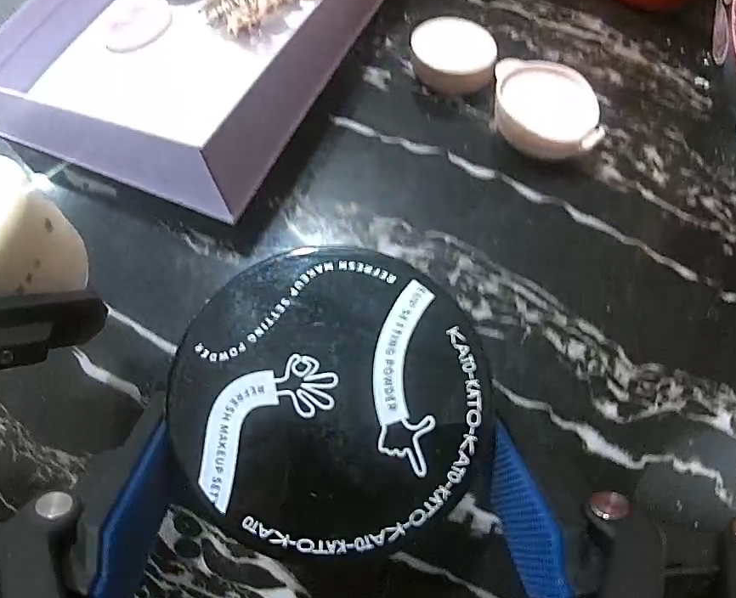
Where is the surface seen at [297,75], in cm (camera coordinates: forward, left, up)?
(25.5, 3.6, 11.8)

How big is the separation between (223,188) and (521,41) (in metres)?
0.218

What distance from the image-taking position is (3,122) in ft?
0.894

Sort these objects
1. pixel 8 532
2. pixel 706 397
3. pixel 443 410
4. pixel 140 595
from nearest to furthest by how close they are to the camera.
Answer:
pixel 8 532
pixel 443 410
pixel 140 595
pixel 706 397

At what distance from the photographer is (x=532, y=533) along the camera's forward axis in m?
0.082

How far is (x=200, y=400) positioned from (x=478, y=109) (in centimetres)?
24.1

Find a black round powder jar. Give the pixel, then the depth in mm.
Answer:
(331,406), 101 mm

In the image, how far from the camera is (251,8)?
0.293 meters

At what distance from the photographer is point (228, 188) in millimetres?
237

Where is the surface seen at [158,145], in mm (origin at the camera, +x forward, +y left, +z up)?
(217, 95, 69)

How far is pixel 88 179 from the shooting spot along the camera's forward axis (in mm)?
275

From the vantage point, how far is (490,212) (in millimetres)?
255

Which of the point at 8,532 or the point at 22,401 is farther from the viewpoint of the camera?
the point at 22,401

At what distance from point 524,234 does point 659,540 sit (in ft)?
0.647

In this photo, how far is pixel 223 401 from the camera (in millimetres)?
103

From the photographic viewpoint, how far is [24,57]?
28.8cm

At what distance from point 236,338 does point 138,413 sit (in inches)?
5.73

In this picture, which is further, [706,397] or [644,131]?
[644,131]
